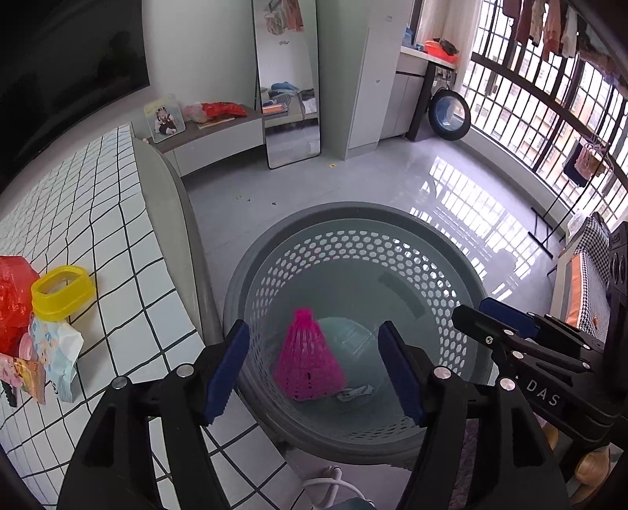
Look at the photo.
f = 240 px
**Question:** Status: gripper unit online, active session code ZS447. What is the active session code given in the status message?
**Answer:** The active session code is ZS447.

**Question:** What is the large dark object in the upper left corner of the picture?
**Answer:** It is a flat-screen television.

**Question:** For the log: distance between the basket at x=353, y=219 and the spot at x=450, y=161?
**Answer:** roughly 221.5cm

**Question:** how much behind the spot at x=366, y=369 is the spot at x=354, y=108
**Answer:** roughly 88.7cm

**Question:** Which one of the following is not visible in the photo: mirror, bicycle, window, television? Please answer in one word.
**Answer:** Bicycle

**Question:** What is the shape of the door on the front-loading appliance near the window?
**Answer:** Round

